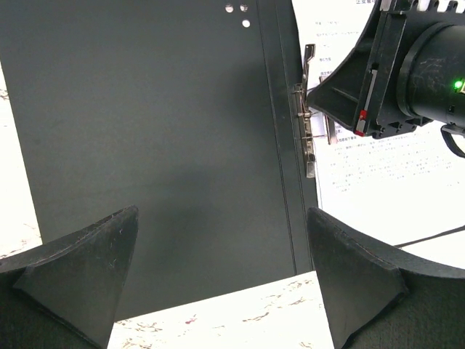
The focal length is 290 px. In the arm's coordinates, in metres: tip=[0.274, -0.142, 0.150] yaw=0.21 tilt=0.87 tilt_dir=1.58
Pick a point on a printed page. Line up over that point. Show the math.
Printed page: at (396, 188)
Going straight down, the gripper lands at: (197, 193)
Error right in the picture: about 0.229 m
Error up in the picture: about 0.001 m
Picture right, in the arm's axes = (cos(yaw), sin(yaw)) = (cos(0.21), sin(0.21)) = (0.978, 0.208)
Picture up, in the arm's axes = (-sin(yaw), cos(yaw)) = (-0.208, 0.978)
Move = error right * picture right + error up * picture up = 0.229 * (0.978, 0.208) + 0.001 * (-0.208, 0.978) = (0.224, 0.049) m
Target = tip + move = (0.274, -0.142) + (0.224, 0.049) = (0.498, -0.093) m
Length of the move = sqrt(0.224^2 + 0.049^2) = 0.229 m
Lined up before moving (within 0.02 m)? 0.229 >= 0.02, so no
